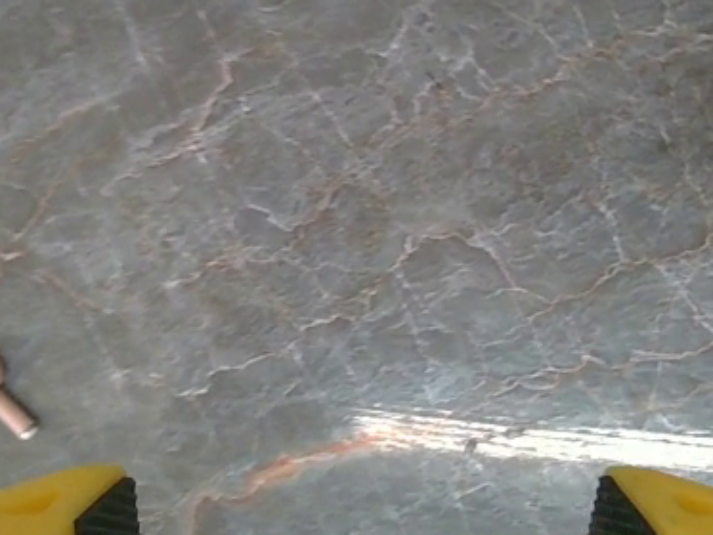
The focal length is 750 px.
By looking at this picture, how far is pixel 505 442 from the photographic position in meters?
0.17

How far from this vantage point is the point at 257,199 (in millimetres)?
179

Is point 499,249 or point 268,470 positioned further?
point 268,470

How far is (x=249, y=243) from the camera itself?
0.18m

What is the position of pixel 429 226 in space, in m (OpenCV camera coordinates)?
(0.016, -0.009, 0.161)

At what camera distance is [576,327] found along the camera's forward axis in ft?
0.51

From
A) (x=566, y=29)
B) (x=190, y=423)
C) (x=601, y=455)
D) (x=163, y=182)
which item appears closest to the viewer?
(x=566, y=29)

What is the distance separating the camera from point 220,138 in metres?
0.18

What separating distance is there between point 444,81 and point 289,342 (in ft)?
0.25

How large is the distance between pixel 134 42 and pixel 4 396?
128mm

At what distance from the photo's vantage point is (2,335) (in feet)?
0.78

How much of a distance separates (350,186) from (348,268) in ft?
0.06

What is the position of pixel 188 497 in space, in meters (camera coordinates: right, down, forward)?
(-0.049, 0.066, 0.221)

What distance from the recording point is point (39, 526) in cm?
7.5

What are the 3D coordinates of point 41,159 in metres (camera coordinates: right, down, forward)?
(-0.088, -0.030, 0.206)

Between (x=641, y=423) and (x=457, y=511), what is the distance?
51 mm

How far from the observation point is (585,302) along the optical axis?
152 millimetres

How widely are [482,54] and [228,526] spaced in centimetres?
14.9

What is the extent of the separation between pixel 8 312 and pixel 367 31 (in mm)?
148

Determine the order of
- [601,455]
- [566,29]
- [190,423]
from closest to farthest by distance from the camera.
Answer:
[566,29]
[601,455]
[190,423]

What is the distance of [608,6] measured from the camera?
0.13 meters

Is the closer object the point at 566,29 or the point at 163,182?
the point at 566,29
